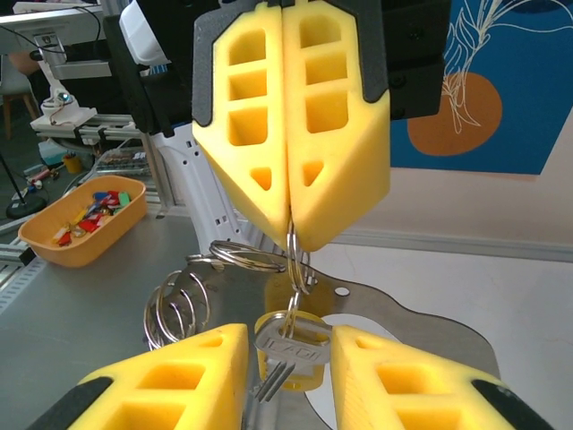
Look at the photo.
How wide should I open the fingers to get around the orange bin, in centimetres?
25.0 cm
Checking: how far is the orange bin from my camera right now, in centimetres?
72.0 cm
